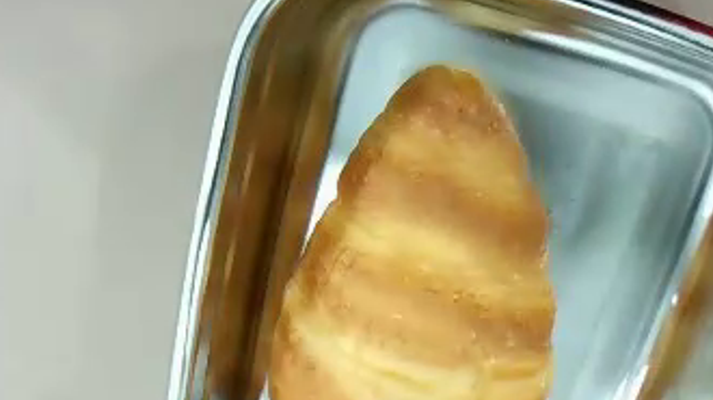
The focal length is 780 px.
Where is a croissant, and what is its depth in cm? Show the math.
Location: (411, 316)
Endpoints: (293, 274), (545, 398)
Span in pixels = sqrt((545 - 293)^2 + (398 - 274)^2) = 281 px
Actual span: about 6.6 cm
Depth = focal length * actual span / span in pixels = 780 * 6.6 / 281 = 18.3 cm
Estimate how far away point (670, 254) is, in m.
0.203
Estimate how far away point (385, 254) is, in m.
0.167
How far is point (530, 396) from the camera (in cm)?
17.9
